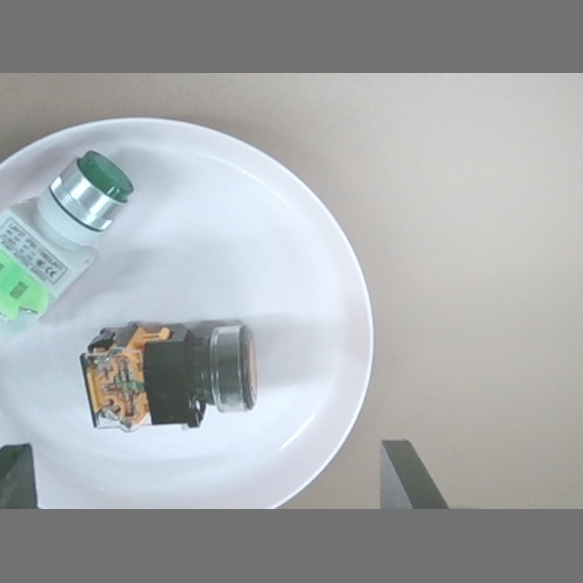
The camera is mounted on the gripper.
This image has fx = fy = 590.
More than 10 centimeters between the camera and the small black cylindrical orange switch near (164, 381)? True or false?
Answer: True.
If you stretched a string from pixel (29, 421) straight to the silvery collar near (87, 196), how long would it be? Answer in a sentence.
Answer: Measured in 3D, the distance from pixel (29, 421) to the silvery collar near (87, 196) is 11.6 centimeters.
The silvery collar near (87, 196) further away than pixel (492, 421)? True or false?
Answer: False.
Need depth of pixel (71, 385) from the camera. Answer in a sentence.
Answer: Relative to the camera, pixel (71, 385) sits at a depth of 26.2 centimeters.
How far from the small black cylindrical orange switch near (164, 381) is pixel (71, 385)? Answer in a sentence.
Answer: The segment joining pixel (71, 385) and the small black cylindrical orange switch near (164, 381) has a length of 5.8 centimeters.
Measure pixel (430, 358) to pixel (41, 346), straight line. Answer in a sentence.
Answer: Taking depth into account, pixel (430, 358) and pixel (41, 346) are 17.3 centimeters apart.
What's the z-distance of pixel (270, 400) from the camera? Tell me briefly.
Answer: The z-distance from the camera to pixel (270, 400) is 26.8 centimeters.
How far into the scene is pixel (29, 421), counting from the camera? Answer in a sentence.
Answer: Relative to the camera, pixel (29, 421) sits at a depth of 26.3 centimeters.
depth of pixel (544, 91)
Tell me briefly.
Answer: The depth of pixel (544, 91) is 23.6 centimeters.
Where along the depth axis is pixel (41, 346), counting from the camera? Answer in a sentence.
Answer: From where the picture was taken, pixel (41, 346) is about 25.5 centimeters away.
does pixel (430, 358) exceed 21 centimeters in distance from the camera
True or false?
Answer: True.
